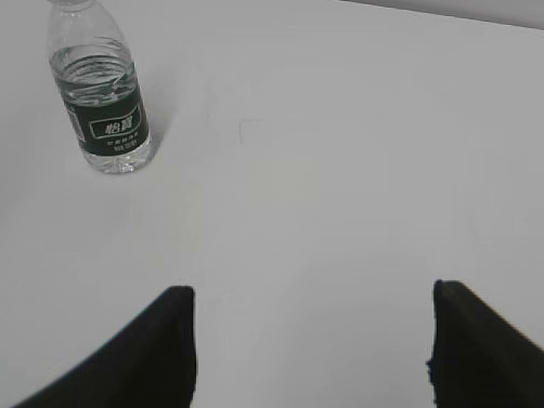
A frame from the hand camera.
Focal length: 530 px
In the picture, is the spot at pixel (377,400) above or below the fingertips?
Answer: In the picture, the spot at pixel (377,400) is below the fingertips.
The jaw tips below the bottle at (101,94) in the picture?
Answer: Yes.
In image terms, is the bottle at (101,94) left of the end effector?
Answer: Yes
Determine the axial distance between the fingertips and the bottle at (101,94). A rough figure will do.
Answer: Looks like 30 centimetres.
